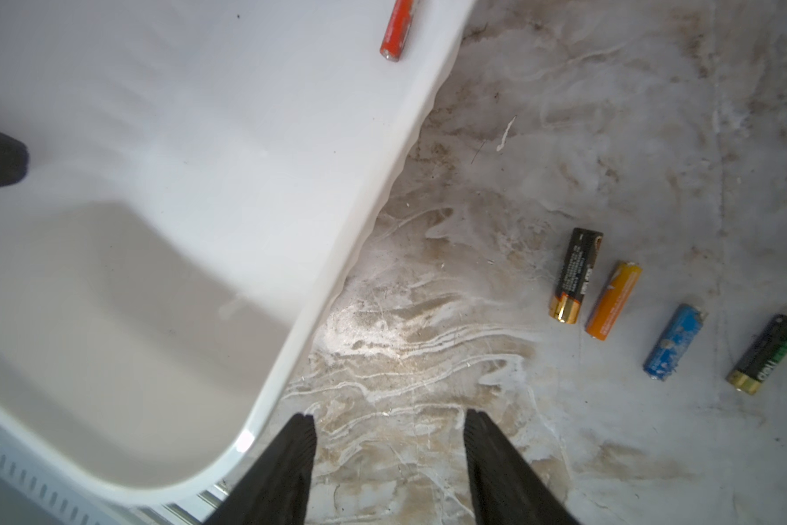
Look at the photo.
> End effector frame, image vertical: up or down toward the orange battery at pixel (627, 272)? Answer in a sentence.
It's up.
> From the tips of the fingers, how far is it to the worn blue battery at pixel (686, 323)? Tell me briefly.
17 cm.
> Left or right: which way must the jaws travel to line up with the orange battery at pixel (627, 272)? Answer in a sentence.
I'm going with right.
> Along the approach direction, how far must the gripper still advance to reach the orange battery at pixel (627, 272)? Tell me briefly.
8 cm ahead.
